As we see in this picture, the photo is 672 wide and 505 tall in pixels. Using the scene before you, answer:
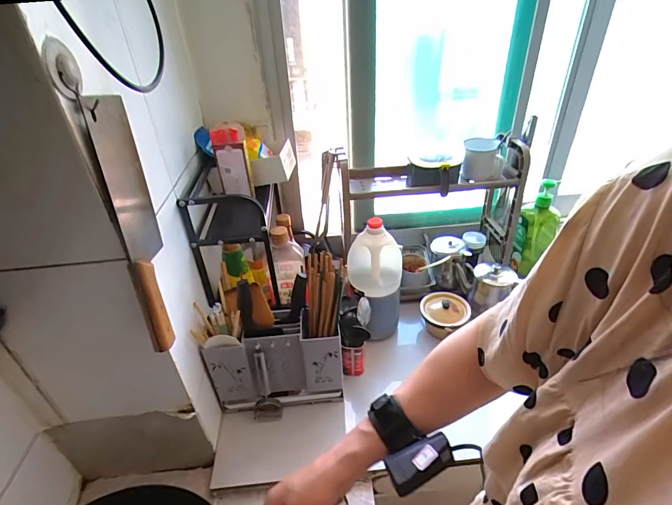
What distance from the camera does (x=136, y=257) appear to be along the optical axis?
1.459 ft

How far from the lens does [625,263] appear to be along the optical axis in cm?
21.7

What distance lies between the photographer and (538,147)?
1.041m

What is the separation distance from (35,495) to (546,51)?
138.2 cm

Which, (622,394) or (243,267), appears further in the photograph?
(243,267)

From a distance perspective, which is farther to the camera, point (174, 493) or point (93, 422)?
point (93, 422)

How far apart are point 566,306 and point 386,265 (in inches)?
22.55

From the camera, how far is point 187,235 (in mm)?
659

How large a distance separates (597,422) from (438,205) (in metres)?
0.937

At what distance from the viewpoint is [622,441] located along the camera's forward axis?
0.198m

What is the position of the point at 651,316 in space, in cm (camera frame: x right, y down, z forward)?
(16.7, 3.4, 20.0)

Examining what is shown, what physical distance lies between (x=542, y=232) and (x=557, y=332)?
33.31 inches

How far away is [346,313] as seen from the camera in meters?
0.822

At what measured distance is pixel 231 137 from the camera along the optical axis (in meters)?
0.743

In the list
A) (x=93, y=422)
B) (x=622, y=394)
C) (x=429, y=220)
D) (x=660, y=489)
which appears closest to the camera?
(x=660, y=489)

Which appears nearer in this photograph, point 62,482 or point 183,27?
point 62,482

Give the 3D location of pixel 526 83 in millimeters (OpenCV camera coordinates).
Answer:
(472, -419, 937)

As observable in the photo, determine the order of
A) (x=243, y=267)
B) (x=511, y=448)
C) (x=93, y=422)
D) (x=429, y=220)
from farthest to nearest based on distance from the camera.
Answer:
(x=429, y=220)
(x=243, y=267)
(x=93, y=422)
(x=511, y=448)

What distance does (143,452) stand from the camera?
67.1 centimetres

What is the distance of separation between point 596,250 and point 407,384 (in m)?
0.256

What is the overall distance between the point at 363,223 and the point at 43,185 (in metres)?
0.815

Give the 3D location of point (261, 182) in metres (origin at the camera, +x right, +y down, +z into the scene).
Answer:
(-0.163, -0.153, 0.829)

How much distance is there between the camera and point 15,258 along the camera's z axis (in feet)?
1.417
